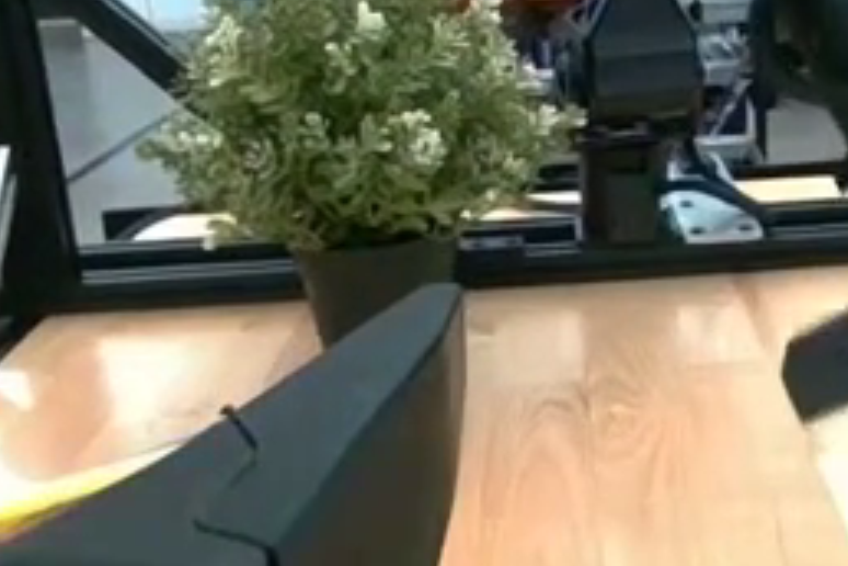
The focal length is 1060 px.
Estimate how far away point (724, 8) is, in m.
2.238
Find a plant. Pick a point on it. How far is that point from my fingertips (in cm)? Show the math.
Where the fingertips would meet: pixel (690, 323), depth ≈ 10.9 cm
Plant: pixel (366, 126), depth ≈ 46.3 cm
Forward = object depth - fingertip depth = 46.3 - 10.9 = 35.4 cm
Right of the fingertips ≈ -10.7 cm
Down from the fingertips ≈ -2.5 cm
Total distance = √(forward² + right² + down²) = √(35.4² + (-10.7)² + (-2.5)²) = 37.1 cm
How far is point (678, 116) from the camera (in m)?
0.648
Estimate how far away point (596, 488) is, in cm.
43.9
